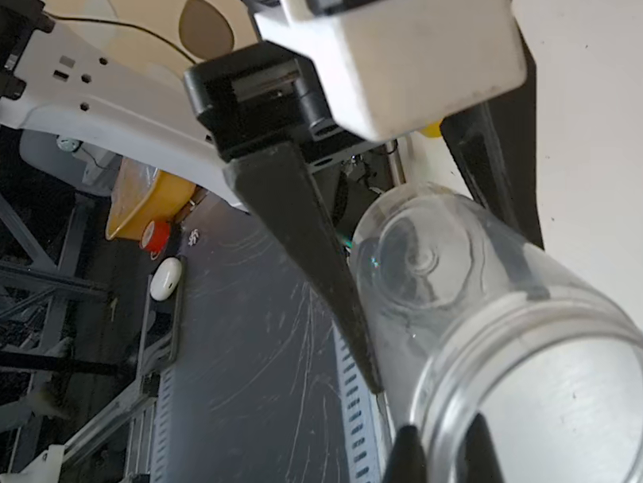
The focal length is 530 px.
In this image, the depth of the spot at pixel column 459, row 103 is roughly 82 mm.
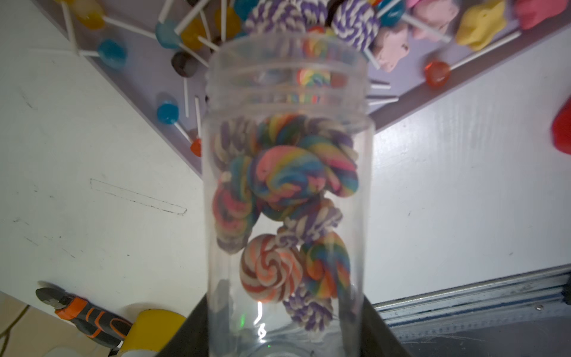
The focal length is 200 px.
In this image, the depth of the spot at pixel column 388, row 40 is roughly 121 mm.
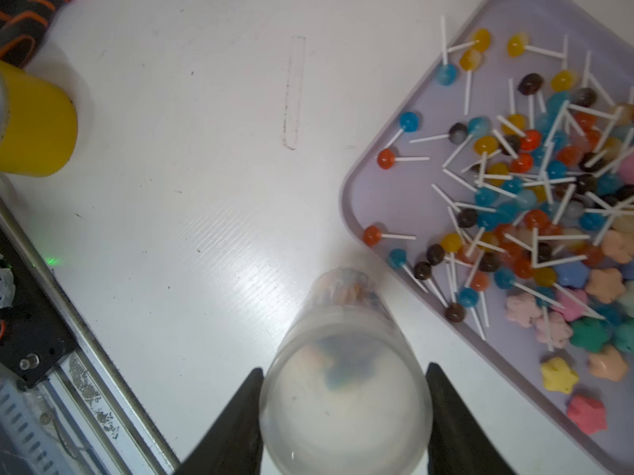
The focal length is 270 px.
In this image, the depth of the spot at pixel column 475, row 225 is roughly 192 mm.
